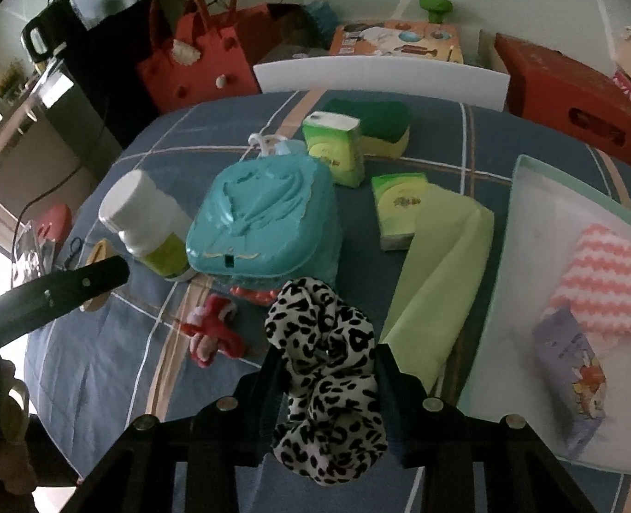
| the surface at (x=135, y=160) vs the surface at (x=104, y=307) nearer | the surface at (x=104, y=307) |
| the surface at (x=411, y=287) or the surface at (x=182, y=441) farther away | the surface at (x=411, y=287) |
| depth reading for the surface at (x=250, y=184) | 15.9 centimeters |
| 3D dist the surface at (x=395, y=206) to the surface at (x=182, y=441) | 19.7 centimeters |
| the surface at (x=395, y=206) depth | 20.6 centimeters |
